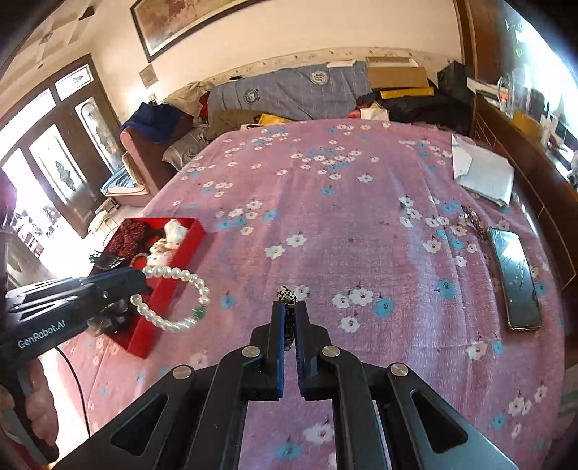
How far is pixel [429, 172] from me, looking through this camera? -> 336mm or so.
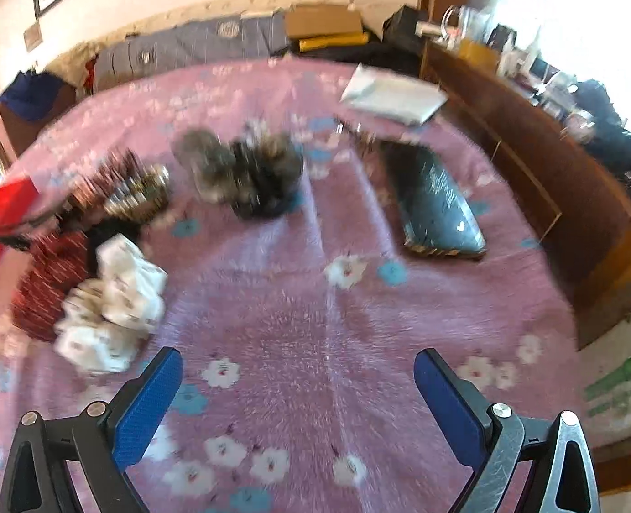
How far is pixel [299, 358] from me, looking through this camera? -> 148mm or so.
